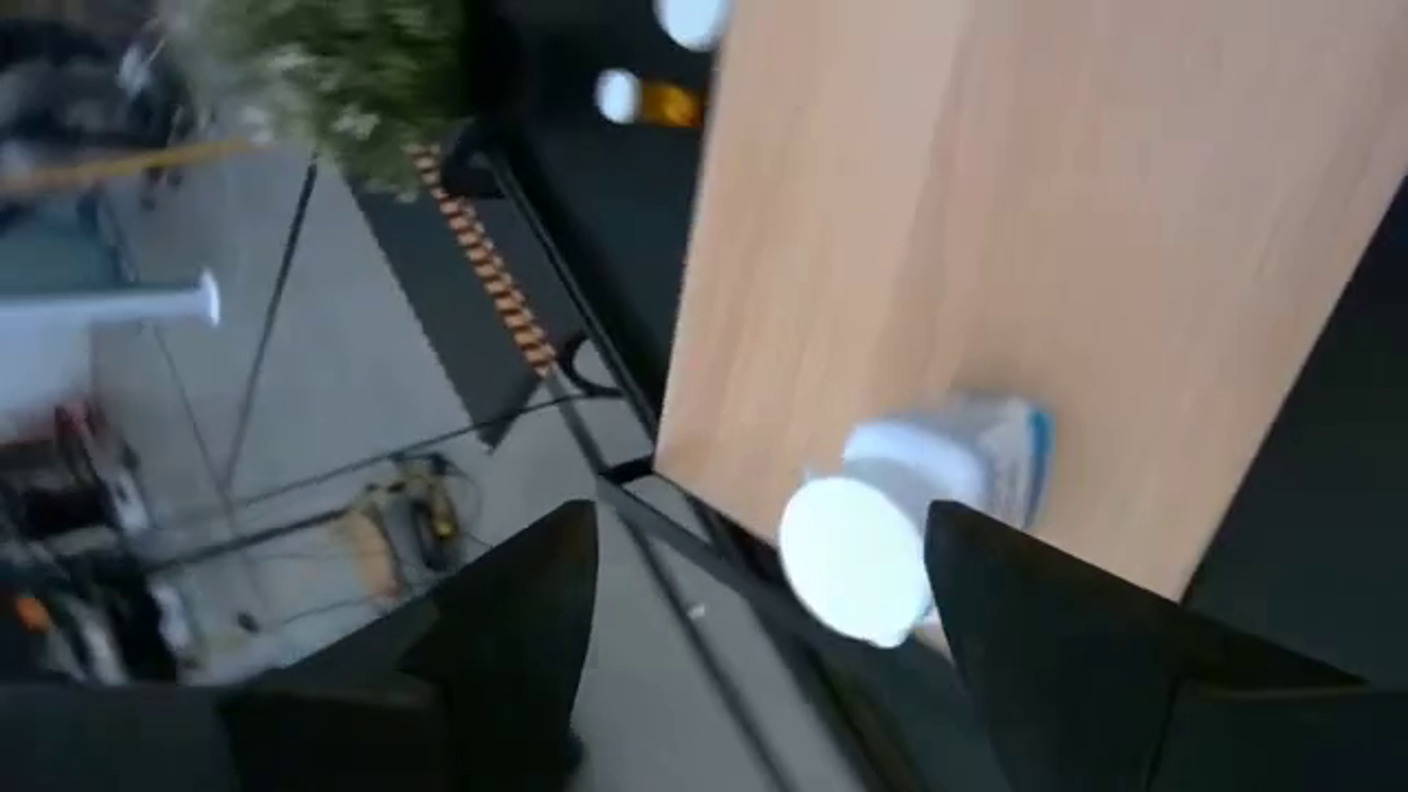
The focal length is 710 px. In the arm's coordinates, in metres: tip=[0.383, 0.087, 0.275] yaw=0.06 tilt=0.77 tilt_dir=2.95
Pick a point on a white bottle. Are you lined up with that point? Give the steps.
White bottle: at (947, 471)
Where the gripper would land if it went straight down: (990, 439)
Offset right in the image ≈ -0.003 m
Offset up in the image ≈ -0.005 m
Image right, in the arm's axes = (cos(yaw), sin(yaw)) = (cos(0.06), sin(0.06)) = (0.998, 0.060)
Image up, in the arm's axes = (-sin(yaw), cos(yaw)) = (-0.060, 0.998)
Move = offset right × image right + offset up × image up = -0.003 × (0.998, 0.060) + (-0.005) × (-0.060, 0.998) = (-0.003, -0.005) m
Target = tip + move = (0.383, 0.087) + (-0.003, -0.005) = (0.380, 0.082) m
Distance to move = √((-0.003)² + (-0.005)²) = 0.006 m
Lined up (within 0.02 m)? 0.006 < 0.02, so yes
